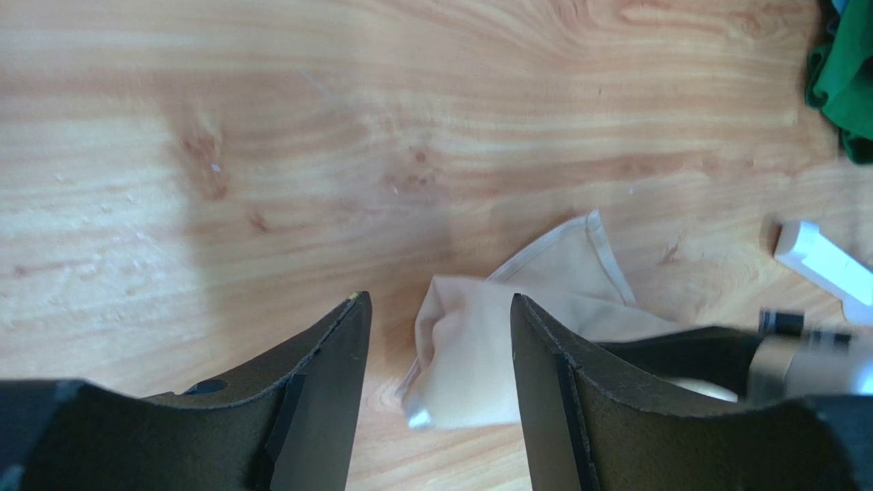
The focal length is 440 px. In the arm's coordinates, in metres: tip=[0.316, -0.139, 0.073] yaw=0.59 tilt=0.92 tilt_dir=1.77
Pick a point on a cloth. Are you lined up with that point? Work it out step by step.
Cloth: pixel (455, 391)
Where the gripper would land, going straight down: (379, 283)
Error right in the picture ≈ 0.027 m
Error up in the picture ≈ -0.046 m
Picture right, in the arm's axes = (cos(yaw), sin(yaw)) = (cos(0.59), sin(0.59)) = (0.831, 0.556)
Picture up, in the arm's axes = (-sin(yaw), cos(yaw)) = (-0.556, 0.831)
Move = error right * picture right + error up * picture up = 0.027 * (0.831, 0.556) + (-0.046) * (-0.556, 0.831) = (0.048, -0.023) m
New position = tip + move = (0.316, -0.139) + (0.048, -0.023) = (0.364, -0.162) m
Length of the move = sqrt(0.048^2 + (-0.023)^2) = 0.053 m
Lined up (within 0.02 m)? 0.053 >= 0.02, so no
